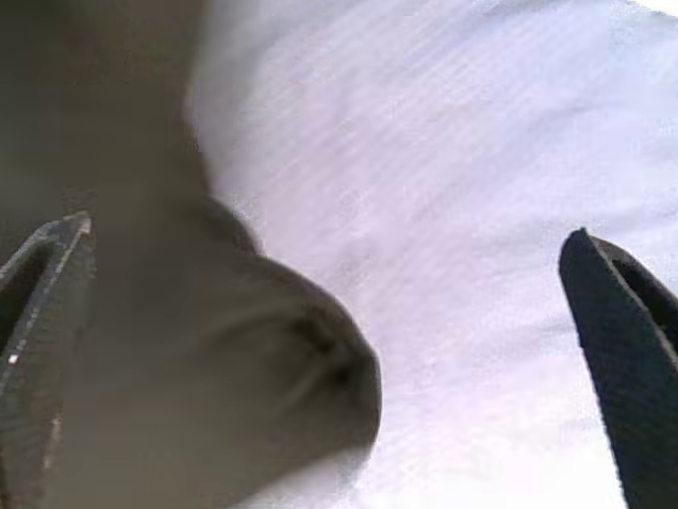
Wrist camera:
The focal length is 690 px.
Input: Estimate the distance that separates the surface at (284, 185) and the surface at (483, 508). I need it in millimetres.
Output: 241 mm
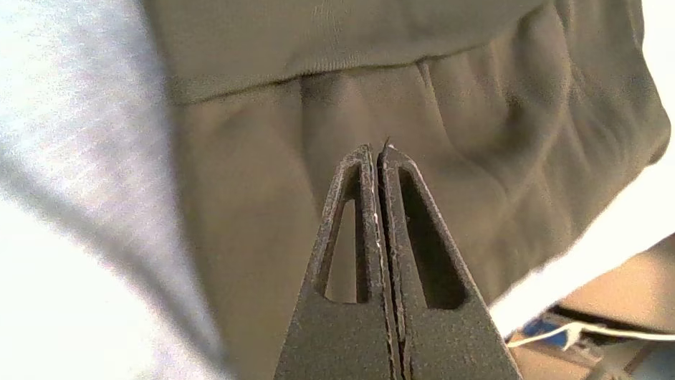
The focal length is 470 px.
Input: Estimate the distance that separates the surface at (276, 175) and the surface at (237, 199). I need it in millimetres.
Output: 22 mm
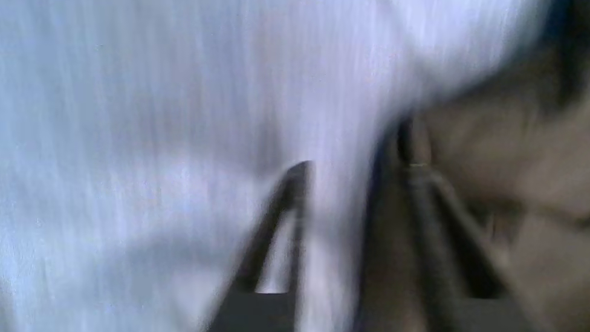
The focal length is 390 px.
Input: Estimate the distance that separates the surface at (348, 291) and the surface at (76, 280). I need it in millimetres.
Output: 92 mm
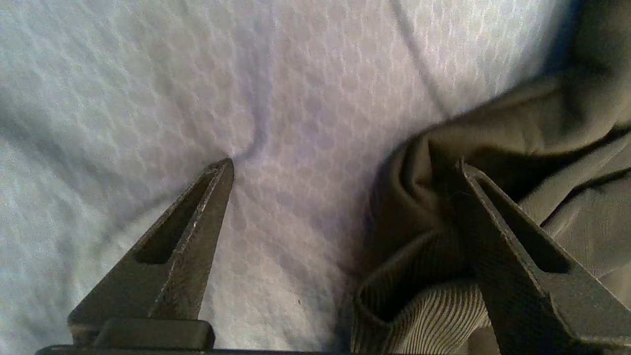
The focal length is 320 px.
Input: Estimate the distance that separates the surface at (612, 97) and the surface at (554, 173). I need it in millimetres.
Output: 64 mm
